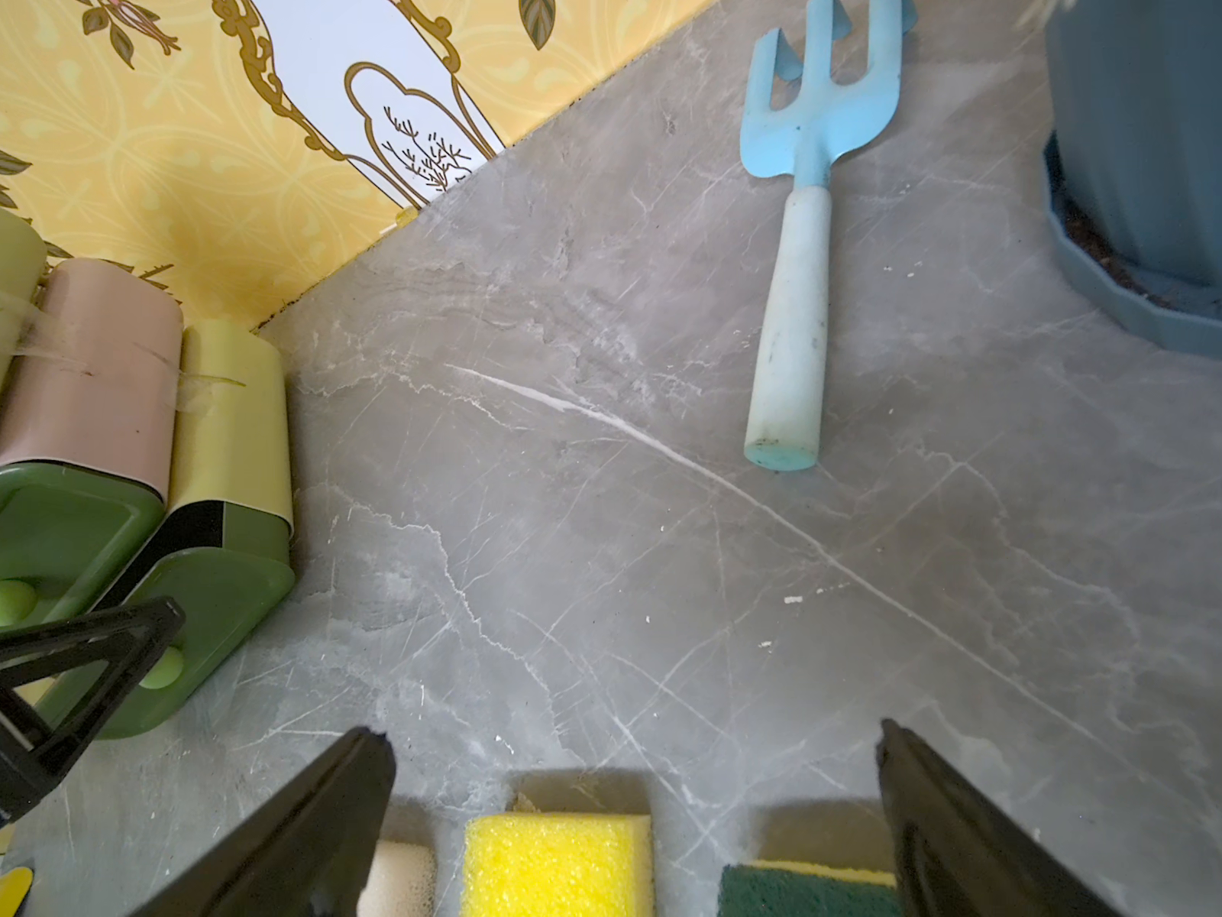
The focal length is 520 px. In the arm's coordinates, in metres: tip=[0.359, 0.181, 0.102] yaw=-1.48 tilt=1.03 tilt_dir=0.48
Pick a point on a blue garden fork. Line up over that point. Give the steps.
Blue garden fork: pixel (797, 263)
Where the gripper would land: (778, 745)
Offset right in the picture ≈ 0.036 m
Offset up in the picture ≈ 0.153 m
Picture right, in the arm's axes = (cos(yaw), sin(yaw)) = (cos(-1.48), sin(-1.48)) = (0.091, -0.996)
Picture up, in the arm's axes = (-sin(yaw), cos(yaw)) = (0.996, 0.091)
Move = offset right × picture right + offset up × picture up = 0.036 × (0.091, -0.996) + 0.153 × (0.996, 0.091) = (0.156, -0.022) m
Target = tip + move = (0.359, 0.181) + (0.156, -0.022) = (0.515, 0.159) m
Length of the move = √(0.156² + (-0.022)²) = 0.158 m
Lined up before the move (within 0.02 m)? 0.158 ≥ 0.02, so no
